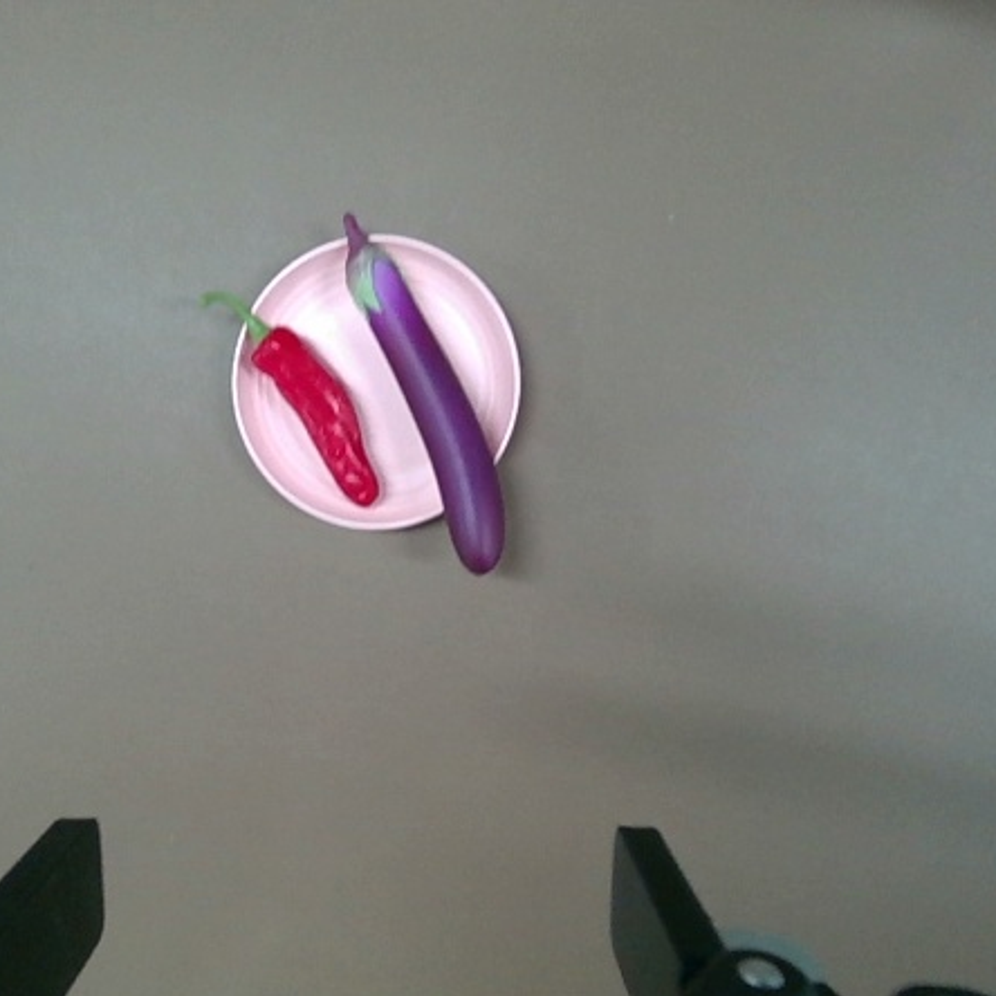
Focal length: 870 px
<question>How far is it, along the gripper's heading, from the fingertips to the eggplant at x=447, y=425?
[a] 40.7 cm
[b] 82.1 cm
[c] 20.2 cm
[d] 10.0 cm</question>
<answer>a</answer>
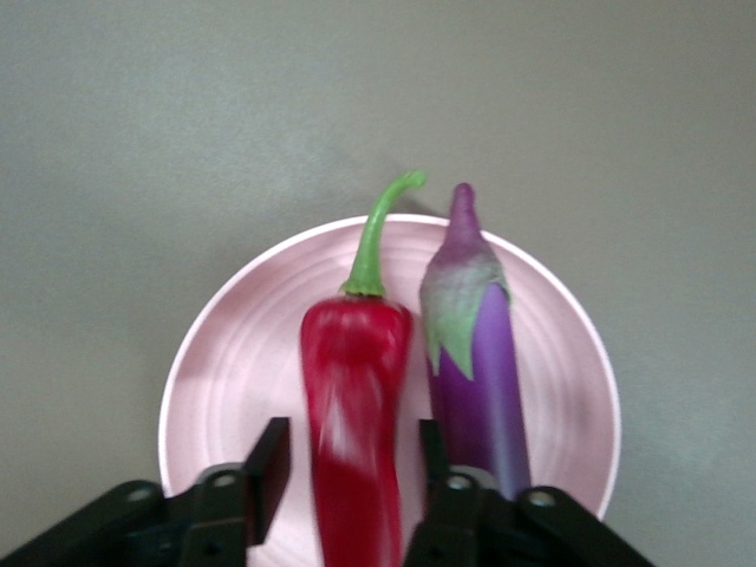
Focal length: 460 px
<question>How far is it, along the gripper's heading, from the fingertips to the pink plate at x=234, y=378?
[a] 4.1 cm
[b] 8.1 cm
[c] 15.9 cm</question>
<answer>a</answer>
